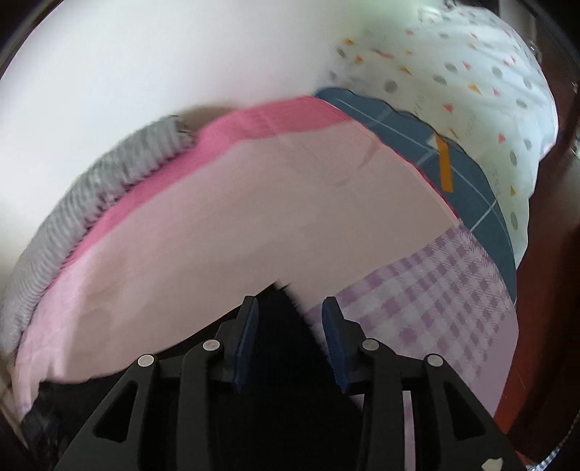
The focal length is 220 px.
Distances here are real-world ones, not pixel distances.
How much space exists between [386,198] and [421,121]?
0.217 metres

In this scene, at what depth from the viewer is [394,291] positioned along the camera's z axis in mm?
163

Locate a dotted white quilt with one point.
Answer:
[471,73]

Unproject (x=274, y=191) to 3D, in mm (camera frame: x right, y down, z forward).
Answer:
(-16, -57, 240)

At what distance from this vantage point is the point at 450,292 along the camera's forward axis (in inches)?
6.31

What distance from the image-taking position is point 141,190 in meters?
0.305

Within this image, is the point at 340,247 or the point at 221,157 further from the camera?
the point at 221,157

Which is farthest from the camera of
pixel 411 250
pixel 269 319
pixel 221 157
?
pixel 221 157

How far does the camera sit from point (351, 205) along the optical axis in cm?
22.1

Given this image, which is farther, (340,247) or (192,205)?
(192,205)

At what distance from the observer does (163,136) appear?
30.0 centimetres

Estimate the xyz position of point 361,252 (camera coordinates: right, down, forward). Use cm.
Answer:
(6.4, 0.7, 19.0)

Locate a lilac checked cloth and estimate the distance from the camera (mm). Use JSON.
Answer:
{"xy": [428, 297], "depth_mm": 155}

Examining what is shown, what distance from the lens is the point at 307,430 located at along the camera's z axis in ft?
0.349

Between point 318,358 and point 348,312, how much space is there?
0.042 m

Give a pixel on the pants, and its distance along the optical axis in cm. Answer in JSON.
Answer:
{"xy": [286, 301], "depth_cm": 16.8}

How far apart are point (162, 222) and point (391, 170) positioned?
300mm

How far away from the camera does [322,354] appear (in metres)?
0.139

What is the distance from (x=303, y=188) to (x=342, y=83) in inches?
14.10

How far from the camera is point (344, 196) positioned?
229 millimetres
